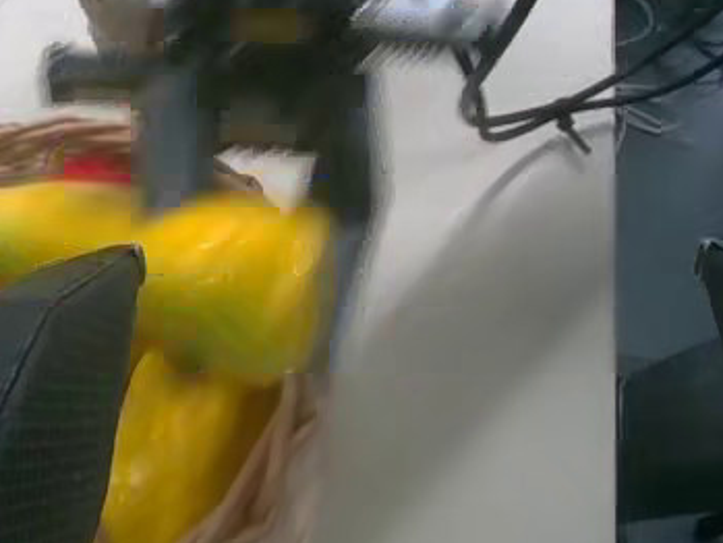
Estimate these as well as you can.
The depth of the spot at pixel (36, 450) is 68 millimeters.
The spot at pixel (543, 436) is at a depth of 342 millimeters.
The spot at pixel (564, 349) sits 366 millimeters from the camera.
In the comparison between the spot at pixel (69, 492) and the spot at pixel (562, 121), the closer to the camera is the spot at pixel (69, 492).
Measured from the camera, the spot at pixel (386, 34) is 174 millimeters away.
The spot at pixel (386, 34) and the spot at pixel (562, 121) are 285 millimeters apart.
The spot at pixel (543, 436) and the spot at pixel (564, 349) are 43 millimeters apart.
